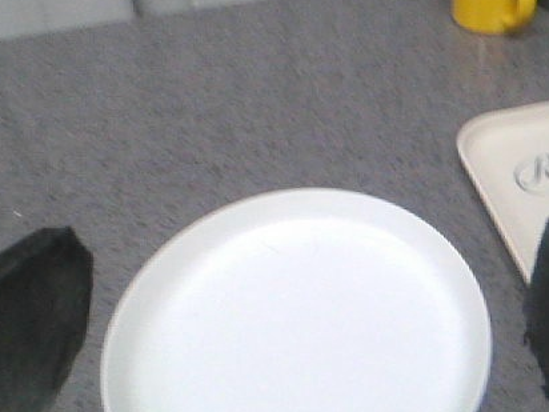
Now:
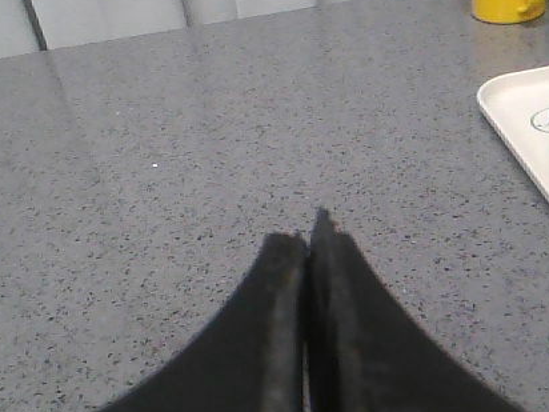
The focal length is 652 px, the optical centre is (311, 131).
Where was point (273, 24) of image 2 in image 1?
[233, 19]
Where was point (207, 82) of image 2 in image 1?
[157, 98]
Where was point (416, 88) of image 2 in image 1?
[390, 121]
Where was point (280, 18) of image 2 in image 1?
[241, 9]
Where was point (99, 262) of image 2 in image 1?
hidden
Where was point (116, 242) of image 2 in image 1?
hidden
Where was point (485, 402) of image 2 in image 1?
on the gripper
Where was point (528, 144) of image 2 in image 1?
[513, 211]
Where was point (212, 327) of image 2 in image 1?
on the gripper
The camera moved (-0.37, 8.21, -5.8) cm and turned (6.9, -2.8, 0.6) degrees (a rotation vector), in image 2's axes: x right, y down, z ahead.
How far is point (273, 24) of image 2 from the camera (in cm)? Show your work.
In image 1: (233, 19)
Lens distortion: small
With the camera's turn undone = (233, 19) rotated by (-6.9, 2.8, -0.6) degrees = (265, 100)
Parallax in y = 100 - 24 = 76 px
Pixels from centre = 100 - 131 = -31 px
Depth = (focal length · move down - pixels from centre · move ahead) / parallax = (652 · 8.21 - (-31) · (-5.8)) / 76 = (5352.92 - 179.8) / 76 = 5173.12 / 76 = 68.1 cm
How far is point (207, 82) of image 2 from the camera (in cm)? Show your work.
In image 1: (157, 98)
Lens distortion: small
With the camera's turn undone = (157, 98) rotated by (-6.9, 2.8, -0.6) degrees = (190, 178)
Parallax in y = 178 - 82 = 96 px
Pixels from centre = 178 - 131 = 47 px
Depth = (focal length · move down - pixels from centre · move ahead) / parallax = (652 · 8.21 - 47 · (-5.8)) / 96 = (5352.92 - (-272.6)) / 96 = 5625.52 / 96 = 58.6 cm
